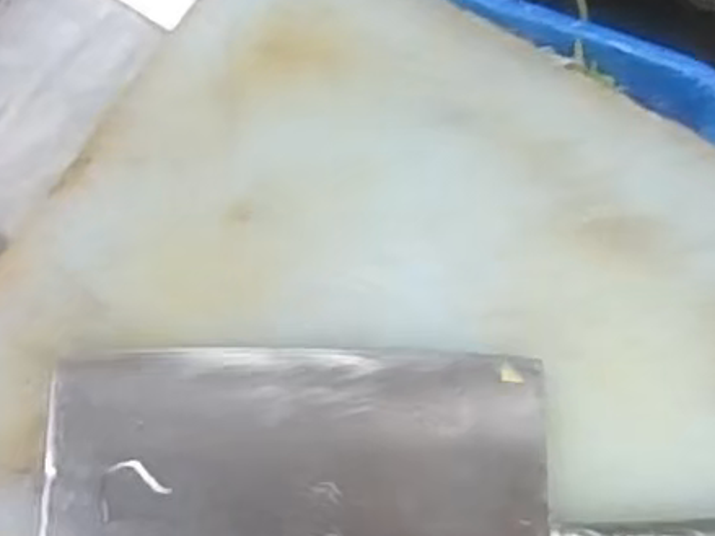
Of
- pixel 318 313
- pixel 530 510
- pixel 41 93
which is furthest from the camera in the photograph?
pixel 41 93

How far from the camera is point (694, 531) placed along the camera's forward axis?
0.418 meters

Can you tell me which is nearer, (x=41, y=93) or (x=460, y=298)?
(x=460, y=298)

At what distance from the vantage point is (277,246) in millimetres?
479

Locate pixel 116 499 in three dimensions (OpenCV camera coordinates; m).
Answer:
(-0.101, 0.097, 0.421)

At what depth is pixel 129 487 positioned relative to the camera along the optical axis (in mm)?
423

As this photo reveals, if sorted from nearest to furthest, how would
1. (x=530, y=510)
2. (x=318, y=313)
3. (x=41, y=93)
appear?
(x=530, y=510) → (x=318, y=313) → (x=41, y=93)

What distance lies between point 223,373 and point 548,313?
15.0cm

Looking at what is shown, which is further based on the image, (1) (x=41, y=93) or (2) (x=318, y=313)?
(1) (x=41, y=93)

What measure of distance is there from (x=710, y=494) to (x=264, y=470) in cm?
19.7

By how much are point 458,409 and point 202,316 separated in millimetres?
122

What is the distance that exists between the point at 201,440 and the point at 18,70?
0.770 ft

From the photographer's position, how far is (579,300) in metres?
0.479

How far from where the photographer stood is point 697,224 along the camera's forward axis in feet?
1.643

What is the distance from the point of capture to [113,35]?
0.570m

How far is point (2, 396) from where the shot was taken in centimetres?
43.7

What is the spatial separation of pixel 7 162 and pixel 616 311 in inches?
12.19

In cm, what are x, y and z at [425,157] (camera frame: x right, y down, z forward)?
(3.2, -5.0, 49.8)

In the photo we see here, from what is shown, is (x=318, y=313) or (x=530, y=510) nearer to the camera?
(x=530, y=510)

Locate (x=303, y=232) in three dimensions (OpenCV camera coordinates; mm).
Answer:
(-25, -15, 483)

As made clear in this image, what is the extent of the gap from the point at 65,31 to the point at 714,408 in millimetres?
379

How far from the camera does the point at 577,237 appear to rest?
492 millimetres

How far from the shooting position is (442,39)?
51.7 cm
